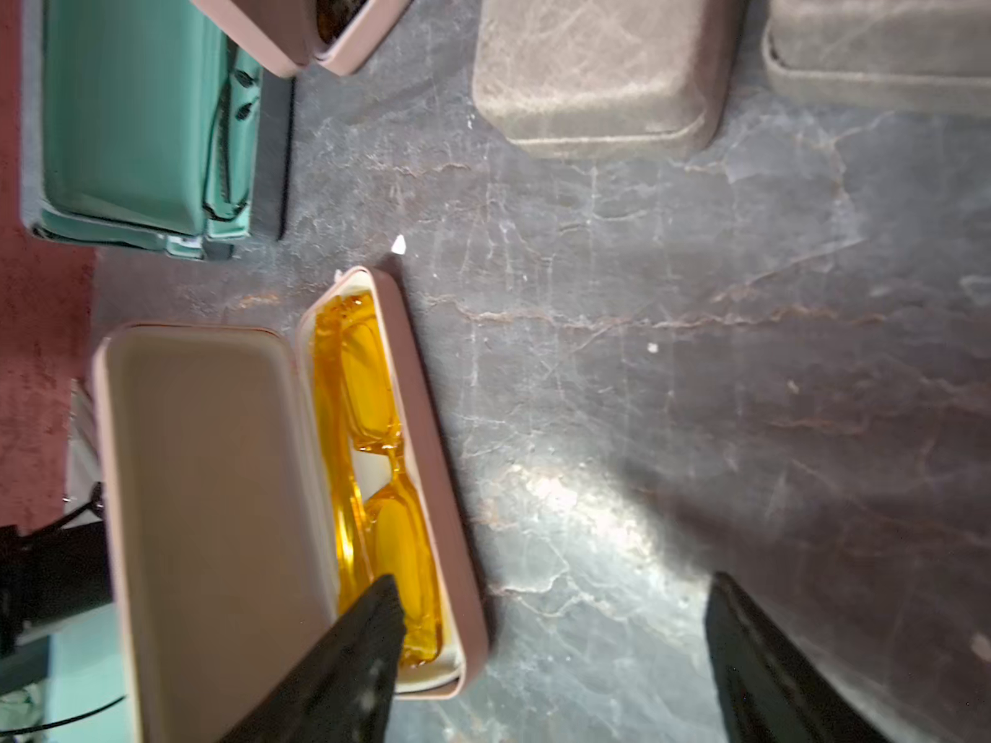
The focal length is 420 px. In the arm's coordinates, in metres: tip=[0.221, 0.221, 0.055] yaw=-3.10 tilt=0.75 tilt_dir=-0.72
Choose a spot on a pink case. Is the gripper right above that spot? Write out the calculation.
Pink case: at (270, 26)
Spot straight below the gripper: (630, 540)
Offset right in the picture ≈ -0.144 m
Offset up in the picture ≈ 0.185 m
Picture right, in the arm's axes = (cos(yaw), sin(yaw)) = (cos(-3.10), sin(-3.10)) = (-0.999, -0.042)
Picture up, in the arm's axes = (-sin(yaw), cos(yaw)) = (0.042, -0.999)
Move = offset right × picture right + offset up × picture up = -0.144 × (-0.999, -0.042) + 0.185 × (0.042, -0.999) = (0.152, -0.179) m
Target = tip + move = (0.221, 0.221) + (0.152, -0.179) = (0.373, 0.042) m
Length of the move = √(0.152² + (-0.179)²) = 0.235 m
Lined up (within 0.02 m)? 0.235 ≥ 0.02, so no
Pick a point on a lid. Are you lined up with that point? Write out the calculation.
Lid: at (220, 543)
Spot straight below the gripper: (630, 540)
Offset right in the picture ≈ -0.150 m
Offset up in the picture ≈ -0.016 m
Picture right, in the arm's axes = (cos(yaw), sin(yaw)) = (cos(-3.10), sin(-3.10)) = (-0.999, -0.042)
Picture up, in the arm's axes = (-sin(yaw), cos(yaw)) = (0.042, -0.999)
Move = offset right × picture right + offset up × picture up = -0.150 × (-0.999, -0.042) + (-0.016) × (0.042, -0.999) = (0.149, 0.022) m
Target = tip + move = (0.221, 0.221) + (0.149, 0.022) = (0.370, 0.243) m
Length of the move = √(0.149² + 0.022²) = 0.151 m
Lined up (within 0.02 m)? 0.151 ≥ 0.02, so no
